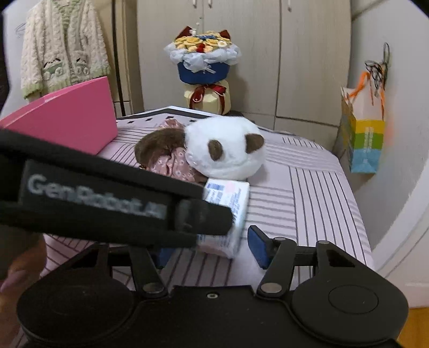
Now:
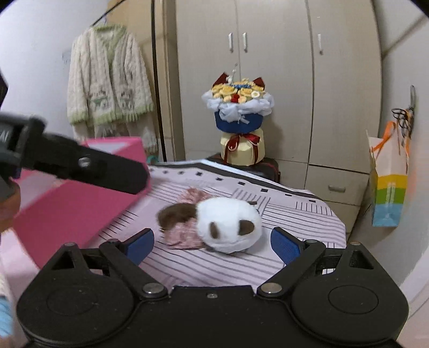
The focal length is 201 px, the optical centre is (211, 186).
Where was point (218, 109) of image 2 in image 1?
[183, 59]
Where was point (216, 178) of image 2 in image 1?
[189, 120]
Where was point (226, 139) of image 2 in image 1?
[190, 92]
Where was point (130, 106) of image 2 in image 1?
[85, 71]
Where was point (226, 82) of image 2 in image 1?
[189, 34]
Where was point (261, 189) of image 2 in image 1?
hidden
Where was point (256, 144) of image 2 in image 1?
[223, 95]
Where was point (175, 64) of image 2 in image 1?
[132, 25]
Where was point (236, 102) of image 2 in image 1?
[202, 51]
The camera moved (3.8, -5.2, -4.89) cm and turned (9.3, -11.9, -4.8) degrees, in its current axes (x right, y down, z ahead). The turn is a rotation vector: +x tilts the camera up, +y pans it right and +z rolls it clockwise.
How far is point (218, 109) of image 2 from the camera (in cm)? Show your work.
Same point in image 1: (183, 59)
Lens distortion: too large to triangulate
Depth by eye ≈ 70.8 cm
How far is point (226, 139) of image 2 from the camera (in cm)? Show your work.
Same point in image 1: (190, 92)
Lens distortion: too large to triangulate
Depth by eye ≈ 82.5 cm
